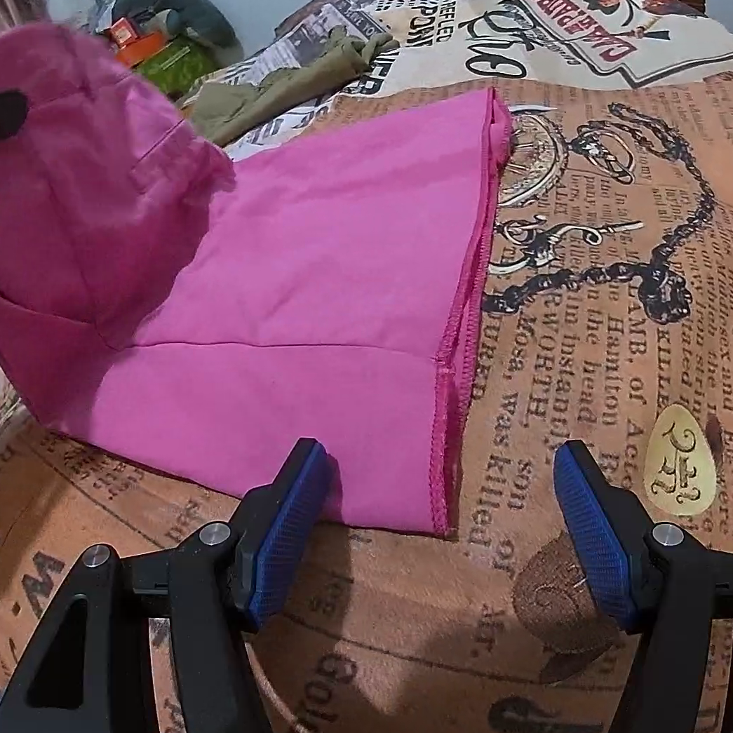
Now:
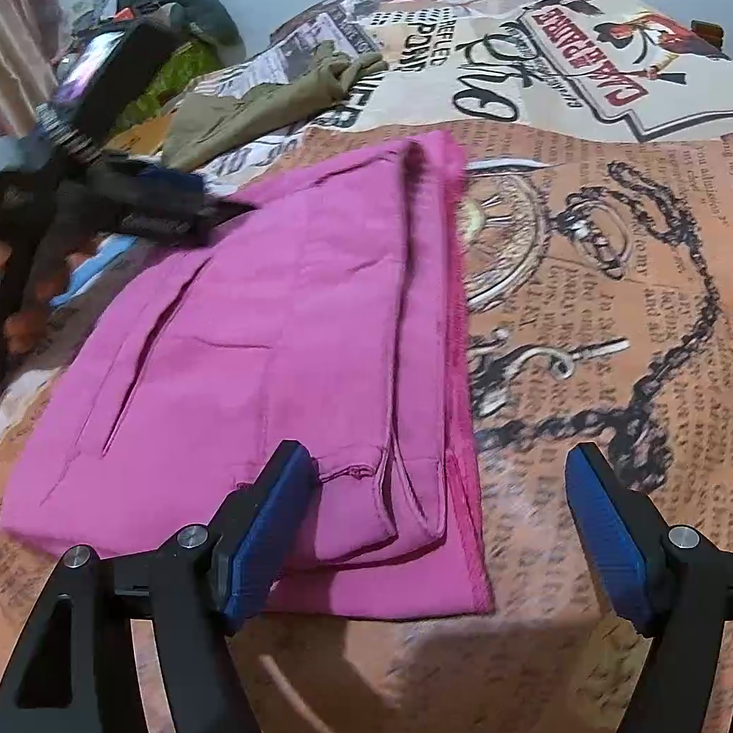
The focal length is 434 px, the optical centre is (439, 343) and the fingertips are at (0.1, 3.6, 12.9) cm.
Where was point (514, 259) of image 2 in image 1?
[541, 171]
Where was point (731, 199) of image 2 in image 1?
[716, 125]
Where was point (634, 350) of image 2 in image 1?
[648, 228]
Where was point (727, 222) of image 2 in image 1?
[714, 142]
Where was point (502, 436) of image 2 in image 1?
[555, 280]
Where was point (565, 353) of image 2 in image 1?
[593, 228]
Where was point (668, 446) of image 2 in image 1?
[686, 289]
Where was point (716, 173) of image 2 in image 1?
[702, 107]
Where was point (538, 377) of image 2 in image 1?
[576, 243]
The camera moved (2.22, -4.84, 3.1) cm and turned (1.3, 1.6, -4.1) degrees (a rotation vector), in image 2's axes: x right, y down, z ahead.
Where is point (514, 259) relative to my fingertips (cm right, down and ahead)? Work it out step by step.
In image 1: (541, 171)
Lens distortion: too large to triangulate
Estimated depth ≈ 20.0 cm
Right of the camera = (x - centre x) × depth / focal length = (514 - 439) × 20.0 / 434 = 3.5 cm
Down from the camera = (y - centre y) × depth / focal length = (259 - 343) × 20.0 / 434 = -3.9 cm
Offset = (right, down, depth) - fingertips = (3.5, -3.9, 20.0) - (0.1, 3.6, 12.9) = (3.4, -7.5, 7.1) cm
Would closing now pinch that exact spot? no
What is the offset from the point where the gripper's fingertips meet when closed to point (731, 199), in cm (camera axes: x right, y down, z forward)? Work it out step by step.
In image 1: (716, 125)
Lens distortion: too large to triangulate
Estimated depth ≈ 22.4 cm
Right of the camera ≈ 19.0 cm
Down from the camera ≈ -9.4 cm
Offset = (right, down, depth) - fingertips = (19.0, -9.4, 22.4) - (0.1, 3.6, 12.9) = (18.9, -13.0, 9.5) cm
Would closing now pinch that exact spot? no
